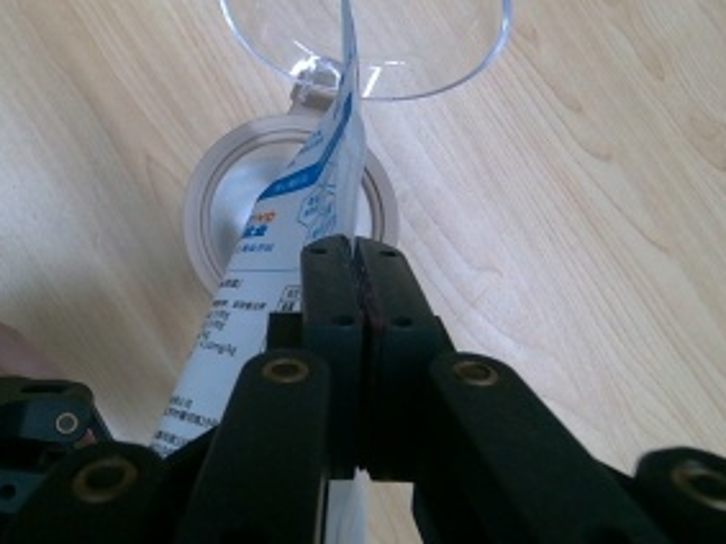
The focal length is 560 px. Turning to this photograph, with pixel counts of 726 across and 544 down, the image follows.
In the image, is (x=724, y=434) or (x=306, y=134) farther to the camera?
(x=724, y=434)

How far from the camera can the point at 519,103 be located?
1.070 ft

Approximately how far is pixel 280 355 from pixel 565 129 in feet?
0.99

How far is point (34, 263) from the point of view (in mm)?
260

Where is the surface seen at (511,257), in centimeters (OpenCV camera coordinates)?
(8.2, -0.8, 32.3)

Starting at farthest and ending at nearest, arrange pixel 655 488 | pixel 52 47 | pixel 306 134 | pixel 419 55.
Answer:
pixel 419 55, pixel 52 47, pixel 306 134, pixel 655 488

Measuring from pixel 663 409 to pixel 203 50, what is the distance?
0.33 m

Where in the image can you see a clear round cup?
[360,21]

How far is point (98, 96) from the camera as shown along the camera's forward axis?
0.884ft

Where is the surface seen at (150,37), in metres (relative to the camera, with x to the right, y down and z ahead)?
(-0.110, -0.122, 0.276)

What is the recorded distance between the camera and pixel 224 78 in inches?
11.24

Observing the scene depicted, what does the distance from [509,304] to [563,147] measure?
96 millimetres

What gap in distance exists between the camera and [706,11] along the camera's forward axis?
0.36 meters

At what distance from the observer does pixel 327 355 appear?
0.08m

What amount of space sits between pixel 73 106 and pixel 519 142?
24.2 cm

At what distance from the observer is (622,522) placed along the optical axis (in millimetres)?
52

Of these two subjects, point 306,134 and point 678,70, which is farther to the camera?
point 678,70

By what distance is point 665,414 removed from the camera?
13.61 inches
